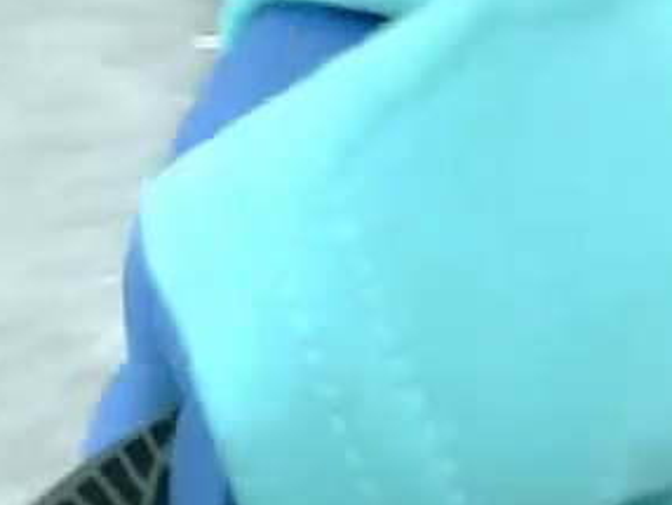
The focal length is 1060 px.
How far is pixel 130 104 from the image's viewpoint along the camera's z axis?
24.9 cm

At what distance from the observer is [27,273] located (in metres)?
0.25

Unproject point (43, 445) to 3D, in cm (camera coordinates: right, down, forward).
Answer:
(-7.0, 4.6, 25.4)

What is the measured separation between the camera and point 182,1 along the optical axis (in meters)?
0.25

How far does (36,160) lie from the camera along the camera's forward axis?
0.829ft

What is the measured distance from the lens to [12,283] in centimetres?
25.5

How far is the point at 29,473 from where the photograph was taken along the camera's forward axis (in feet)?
0.84

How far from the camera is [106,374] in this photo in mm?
253

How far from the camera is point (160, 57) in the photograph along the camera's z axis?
24.8cm

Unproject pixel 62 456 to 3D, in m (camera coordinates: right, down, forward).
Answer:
(-0.066, 0.049, 0.254)

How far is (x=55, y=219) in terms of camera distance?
0.25m
